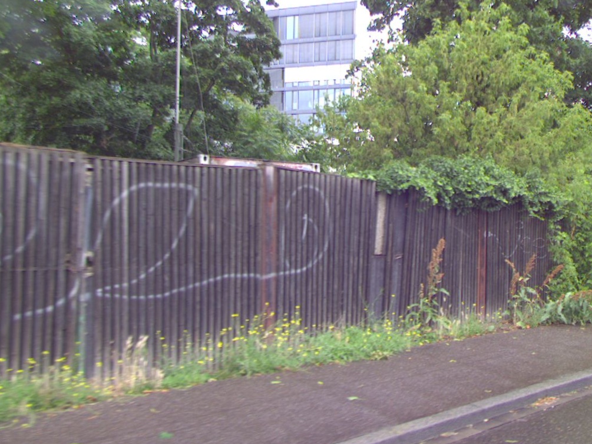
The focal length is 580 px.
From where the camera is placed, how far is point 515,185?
8.39 metres

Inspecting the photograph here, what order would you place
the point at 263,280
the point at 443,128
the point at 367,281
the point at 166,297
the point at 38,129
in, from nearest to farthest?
the point at 166,297
the point at 263,280
the point at 367,281
the point at 443,128
the point at 38,129

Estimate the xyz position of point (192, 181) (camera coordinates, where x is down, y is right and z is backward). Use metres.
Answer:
(-0.38, -1.01, -5.86)

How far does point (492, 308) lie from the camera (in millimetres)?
9032

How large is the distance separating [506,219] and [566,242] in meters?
1.78

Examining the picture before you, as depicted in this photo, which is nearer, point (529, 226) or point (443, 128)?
point (529, 226)

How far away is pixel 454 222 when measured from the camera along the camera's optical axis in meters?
8.34

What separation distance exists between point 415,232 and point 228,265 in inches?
113

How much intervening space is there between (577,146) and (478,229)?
6.21 meters

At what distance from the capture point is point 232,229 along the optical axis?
20.1 ft

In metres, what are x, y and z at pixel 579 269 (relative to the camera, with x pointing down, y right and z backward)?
(0.86, 5.34, -10.58)

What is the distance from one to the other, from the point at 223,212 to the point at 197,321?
3.56 feet

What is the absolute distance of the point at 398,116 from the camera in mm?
12930

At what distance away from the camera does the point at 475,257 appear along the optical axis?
8743mm

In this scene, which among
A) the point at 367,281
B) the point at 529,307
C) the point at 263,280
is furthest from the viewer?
the point at 529,307

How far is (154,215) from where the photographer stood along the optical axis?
18.5 feet

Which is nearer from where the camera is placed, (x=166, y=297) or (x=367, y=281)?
(x=166, y=297)

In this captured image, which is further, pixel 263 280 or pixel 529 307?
pixel 529 307

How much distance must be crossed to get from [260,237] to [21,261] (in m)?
2.35

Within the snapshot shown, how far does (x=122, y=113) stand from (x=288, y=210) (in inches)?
664

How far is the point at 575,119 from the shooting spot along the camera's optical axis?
38.0 ft

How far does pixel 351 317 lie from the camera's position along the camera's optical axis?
7196 mm

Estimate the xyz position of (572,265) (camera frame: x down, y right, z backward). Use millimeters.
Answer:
(715, 4697, -9537)
